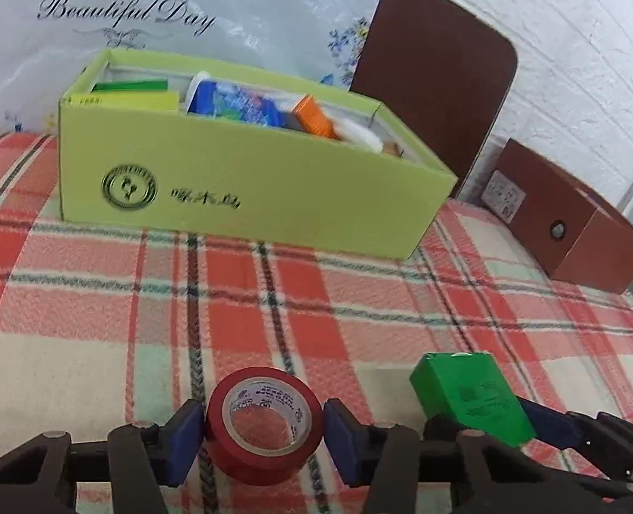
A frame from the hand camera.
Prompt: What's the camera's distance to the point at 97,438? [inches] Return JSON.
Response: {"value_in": 5.5}

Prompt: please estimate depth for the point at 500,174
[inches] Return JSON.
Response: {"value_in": 20.9}

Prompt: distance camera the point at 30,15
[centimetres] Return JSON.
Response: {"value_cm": 26.4}

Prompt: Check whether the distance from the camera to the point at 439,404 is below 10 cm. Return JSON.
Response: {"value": false}

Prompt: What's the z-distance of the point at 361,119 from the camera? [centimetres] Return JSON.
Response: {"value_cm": 41.0}

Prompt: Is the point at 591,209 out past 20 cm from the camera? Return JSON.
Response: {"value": true}

